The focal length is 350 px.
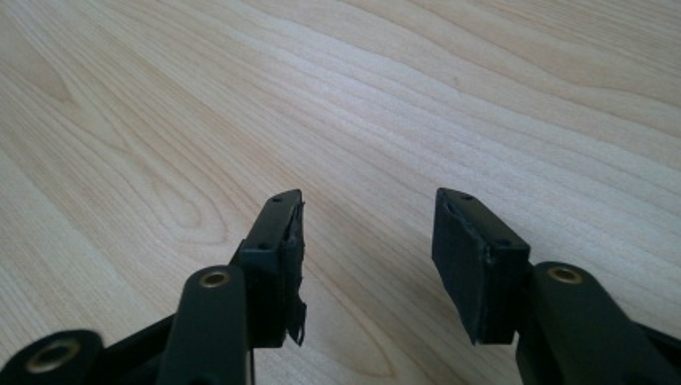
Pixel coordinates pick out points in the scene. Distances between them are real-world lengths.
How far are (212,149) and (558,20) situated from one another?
0.493 ft

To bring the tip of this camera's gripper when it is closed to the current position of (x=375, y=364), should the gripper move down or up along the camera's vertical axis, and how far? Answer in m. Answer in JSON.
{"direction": "down", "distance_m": 0.048}

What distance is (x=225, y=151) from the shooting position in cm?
14.6

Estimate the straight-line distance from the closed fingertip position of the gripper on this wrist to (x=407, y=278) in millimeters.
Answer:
27

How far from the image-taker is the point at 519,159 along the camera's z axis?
4.85 inches

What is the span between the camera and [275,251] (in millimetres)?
69

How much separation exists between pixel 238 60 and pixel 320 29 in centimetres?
4.0

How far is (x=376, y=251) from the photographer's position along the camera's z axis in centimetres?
12.2

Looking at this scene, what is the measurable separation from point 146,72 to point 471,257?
171 millimetres

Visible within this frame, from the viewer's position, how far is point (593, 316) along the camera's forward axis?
55mm

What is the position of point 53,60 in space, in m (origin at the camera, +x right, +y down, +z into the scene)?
(-0.153, -0.071, 0.185)

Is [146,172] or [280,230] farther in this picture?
[146,172]

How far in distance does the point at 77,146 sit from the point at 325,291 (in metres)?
0.14

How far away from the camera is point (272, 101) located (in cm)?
15.1

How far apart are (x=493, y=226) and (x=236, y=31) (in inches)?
5.95

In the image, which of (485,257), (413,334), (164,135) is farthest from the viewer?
(164,135)

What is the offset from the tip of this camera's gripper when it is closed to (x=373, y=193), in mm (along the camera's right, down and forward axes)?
(4, -6, 17)

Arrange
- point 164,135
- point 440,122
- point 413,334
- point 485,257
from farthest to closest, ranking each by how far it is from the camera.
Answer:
1. point 164,135
2. point 440,122
3. point 413,334
4. point 485,257

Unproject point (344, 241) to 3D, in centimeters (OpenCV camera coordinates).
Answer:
(0.2, 1.8, 12.5)

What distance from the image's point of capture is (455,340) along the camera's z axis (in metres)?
0.11

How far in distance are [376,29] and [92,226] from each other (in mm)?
148

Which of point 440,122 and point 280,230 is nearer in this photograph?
point 280,230

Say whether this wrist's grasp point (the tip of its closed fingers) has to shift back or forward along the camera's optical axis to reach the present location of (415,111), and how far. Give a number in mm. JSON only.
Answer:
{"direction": "forward", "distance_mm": 24}

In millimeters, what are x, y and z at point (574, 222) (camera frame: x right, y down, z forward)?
(77, 10, 113)

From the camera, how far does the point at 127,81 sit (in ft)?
0.56

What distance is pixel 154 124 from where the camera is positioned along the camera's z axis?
15.8 centimetres

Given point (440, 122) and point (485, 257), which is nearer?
point (485, 257)
